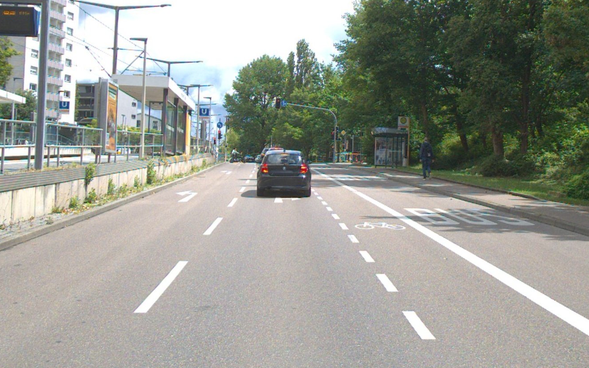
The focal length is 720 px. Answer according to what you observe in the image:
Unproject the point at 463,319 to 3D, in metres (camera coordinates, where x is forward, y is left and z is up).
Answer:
(6.57, -1.55, -1.18)

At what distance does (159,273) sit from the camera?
29.2ft

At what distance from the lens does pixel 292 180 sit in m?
21.6

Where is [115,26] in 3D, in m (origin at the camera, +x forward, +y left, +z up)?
(45.43, 11.24, 9.40)

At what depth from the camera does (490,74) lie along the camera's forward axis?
105ft

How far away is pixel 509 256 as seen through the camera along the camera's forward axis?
33.9 ft

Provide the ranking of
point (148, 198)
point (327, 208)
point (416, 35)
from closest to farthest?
1. point (327, 208)
2. point (148, 198)
3. point (416, 35)

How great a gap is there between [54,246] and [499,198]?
46.5 ft

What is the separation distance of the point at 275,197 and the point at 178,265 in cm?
1295

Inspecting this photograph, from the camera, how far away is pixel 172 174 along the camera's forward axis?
31743 mm

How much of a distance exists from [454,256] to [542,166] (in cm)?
2571

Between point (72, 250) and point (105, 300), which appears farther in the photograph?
point (72, 250)

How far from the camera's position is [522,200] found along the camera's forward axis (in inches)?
800

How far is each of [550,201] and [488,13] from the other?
14.3m

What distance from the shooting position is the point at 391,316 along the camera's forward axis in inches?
259

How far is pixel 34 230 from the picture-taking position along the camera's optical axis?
40.8ft

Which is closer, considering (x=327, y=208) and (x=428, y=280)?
(x=428, y=280)

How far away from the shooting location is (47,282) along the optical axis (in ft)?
27.1

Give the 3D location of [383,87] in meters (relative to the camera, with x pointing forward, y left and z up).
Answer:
(48.55, -6.07, 6.25)

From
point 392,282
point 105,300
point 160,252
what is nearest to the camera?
point 105,300

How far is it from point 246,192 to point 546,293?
17.3 m

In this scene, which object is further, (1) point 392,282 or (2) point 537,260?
(2) point 537,260

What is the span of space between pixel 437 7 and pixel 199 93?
1570cm
